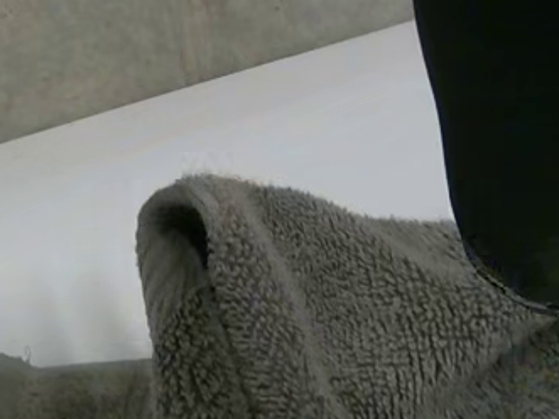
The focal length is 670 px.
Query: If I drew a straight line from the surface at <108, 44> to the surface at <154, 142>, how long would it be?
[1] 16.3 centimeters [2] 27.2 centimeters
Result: 1
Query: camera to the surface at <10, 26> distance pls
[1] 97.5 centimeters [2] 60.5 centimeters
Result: 2
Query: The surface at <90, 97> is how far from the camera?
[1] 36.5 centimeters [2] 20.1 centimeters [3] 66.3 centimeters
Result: 3
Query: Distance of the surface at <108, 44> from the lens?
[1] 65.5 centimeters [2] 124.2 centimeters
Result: 1
